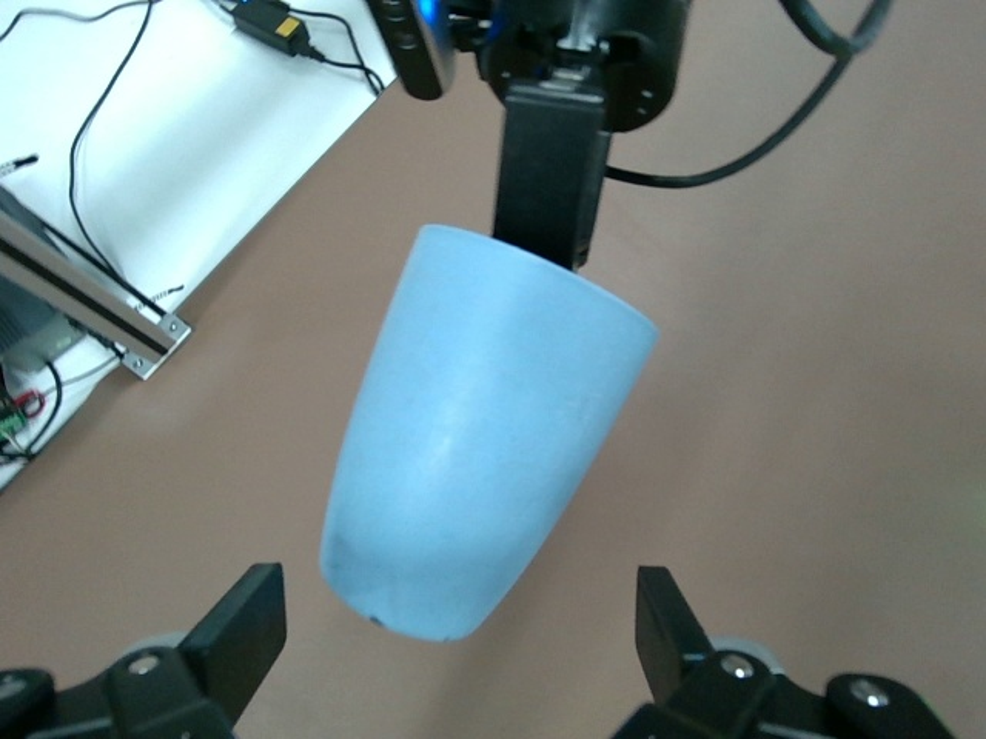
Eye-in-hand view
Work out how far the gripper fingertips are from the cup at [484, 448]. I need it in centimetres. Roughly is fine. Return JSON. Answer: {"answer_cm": 4}
